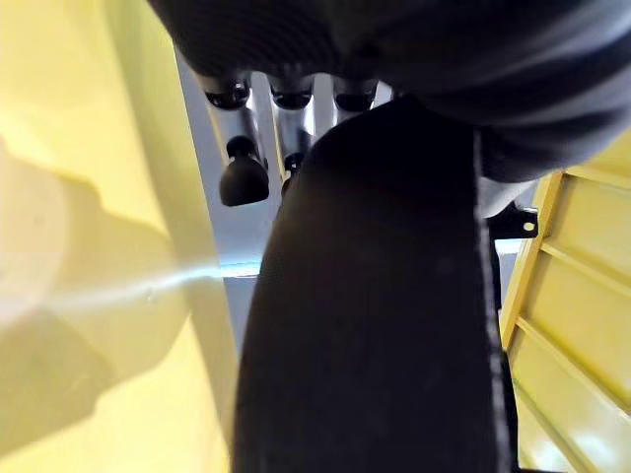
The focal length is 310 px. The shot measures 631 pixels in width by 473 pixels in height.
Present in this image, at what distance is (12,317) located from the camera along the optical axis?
0.477 feet

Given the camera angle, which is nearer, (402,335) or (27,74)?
(402,335)

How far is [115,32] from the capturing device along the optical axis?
0.254m

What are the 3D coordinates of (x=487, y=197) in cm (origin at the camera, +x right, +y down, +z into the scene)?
(4.0, -1.4, 7.5)

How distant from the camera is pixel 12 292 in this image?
146 mm

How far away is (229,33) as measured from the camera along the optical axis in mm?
72

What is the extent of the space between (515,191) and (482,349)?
0.162 ft

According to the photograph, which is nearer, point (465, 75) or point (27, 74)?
point (465, 75)

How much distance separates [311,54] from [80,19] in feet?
0.792

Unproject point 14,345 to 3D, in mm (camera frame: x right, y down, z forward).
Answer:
(-147, 43, 145)

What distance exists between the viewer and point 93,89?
220 millimetres

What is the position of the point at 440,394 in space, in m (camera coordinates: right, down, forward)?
(0.016, 0.019, 0.043)

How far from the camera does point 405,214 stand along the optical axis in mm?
55

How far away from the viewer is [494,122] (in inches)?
1.97

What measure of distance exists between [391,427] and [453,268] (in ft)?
0.083

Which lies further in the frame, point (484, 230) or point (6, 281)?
point (6, 281)

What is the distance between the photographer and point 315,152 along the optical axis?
2.76 inches

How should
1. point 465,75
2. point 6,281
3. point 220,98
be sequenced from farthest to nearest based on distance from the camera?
point 6,281, point 220,98, point 465,75

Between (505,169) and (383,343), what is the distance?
48 millimetres

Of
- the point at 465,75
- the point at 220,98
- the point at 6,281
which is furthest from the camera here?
the point at 6,281

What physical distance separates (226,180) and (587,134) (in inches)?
4.95

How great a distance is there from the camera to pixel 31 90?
0.161 m
